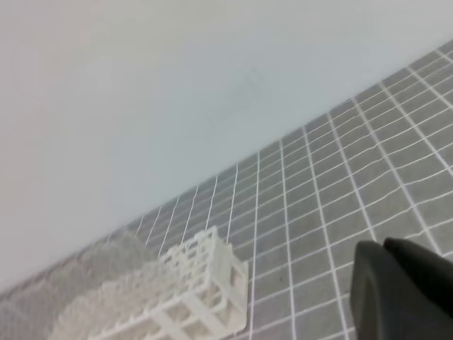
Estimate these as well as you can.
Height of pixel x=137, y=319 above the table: 6.4 centimetres.
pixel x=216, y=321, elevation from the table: 2.5 centimetres.
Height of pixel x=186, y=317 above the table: 3.9 centimetres.
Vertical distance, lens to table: 27.7 centimetres.
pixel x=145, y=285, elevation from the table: 8.2 centimetres.
